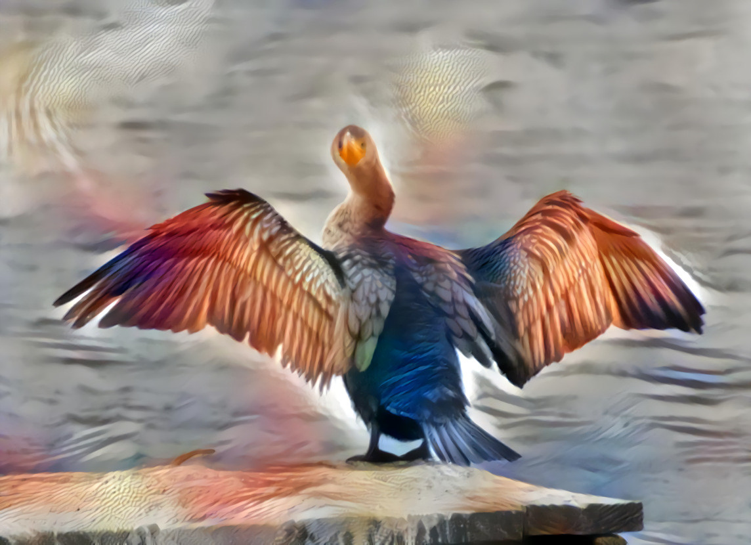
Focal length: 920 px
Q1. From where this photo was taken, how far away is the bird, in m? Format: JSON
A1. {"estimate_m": 1.56}

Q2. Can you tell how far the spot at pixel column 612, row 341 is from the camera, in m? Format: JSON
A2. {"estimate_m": 1.59}

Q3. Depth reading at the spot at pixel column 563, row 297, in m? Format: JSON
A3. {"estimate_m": 1.59}

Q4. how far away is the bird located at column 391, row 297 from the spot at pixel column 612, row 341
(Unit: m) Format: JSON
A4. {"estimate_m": 0.39}

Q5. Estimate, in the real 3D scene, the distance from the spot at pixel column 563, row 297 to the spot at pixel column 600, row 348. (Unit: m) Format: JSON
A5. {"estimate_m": 0.11}

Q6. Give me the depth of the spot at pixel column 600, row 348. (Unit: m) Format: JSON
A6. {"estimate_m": 1.59}

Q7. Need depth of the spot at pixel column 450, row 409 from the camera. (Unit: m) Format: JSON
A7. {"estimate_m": 1.54}

